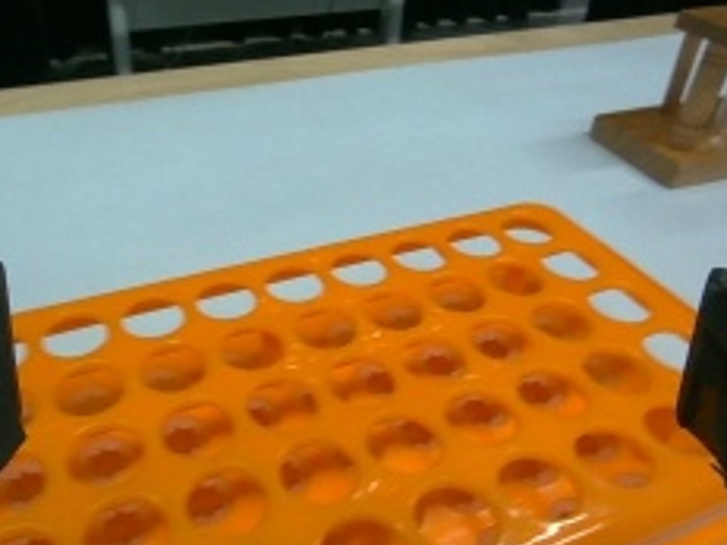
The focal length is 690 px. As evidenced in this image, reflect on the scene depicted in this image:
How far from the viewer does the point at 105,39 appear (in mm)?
2080

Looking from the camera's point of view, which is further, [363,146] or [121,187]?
[363,146]

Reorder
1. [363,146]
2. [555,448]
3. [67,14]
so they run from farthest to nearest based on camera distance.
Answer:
[67,14], [363,146], [555,448]

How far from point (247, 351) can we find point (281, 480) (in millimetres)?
48

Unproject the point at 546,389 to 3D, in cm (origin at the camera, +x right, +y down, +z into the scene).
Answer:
(4.9, 3.2, 19.4)

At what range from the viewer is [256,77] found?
1.737 ft

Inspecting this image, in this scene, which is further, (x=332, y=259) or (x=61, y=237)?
(x=61, y=237)

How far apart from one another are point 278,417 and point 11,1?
167.2 centimetres

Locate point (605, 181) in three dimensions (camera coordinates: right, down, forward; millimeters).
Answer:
(131, -50, 392)

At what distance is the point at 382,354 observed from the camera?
0.634ft

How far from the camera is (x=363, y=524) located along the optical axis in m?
0.151

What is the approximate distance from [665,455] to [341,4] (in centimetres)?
188.7

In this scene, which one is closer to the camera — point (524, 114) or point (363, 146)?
point (363, 146)

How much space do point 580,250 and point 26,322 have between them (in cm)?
18.1

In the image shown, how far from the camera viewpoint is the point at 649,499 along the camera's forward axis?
6.49 inches

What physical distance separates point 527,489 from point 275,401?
64mm

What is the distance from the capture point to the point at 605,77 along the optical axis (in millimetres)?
524

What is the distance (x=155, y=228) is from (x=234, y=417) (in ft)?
0.569

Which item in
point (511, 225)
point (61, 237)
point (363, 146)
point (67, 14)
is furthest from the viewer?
point (67, 14)

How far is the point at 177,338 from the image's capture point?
189mm

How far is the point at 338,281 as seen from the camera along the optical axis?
217 mm

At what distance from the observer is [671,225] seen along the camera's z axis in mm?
360

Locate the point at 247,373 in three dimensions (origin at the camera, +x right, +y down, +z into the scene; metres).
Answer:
(-0.032, 0.027, 0.181)
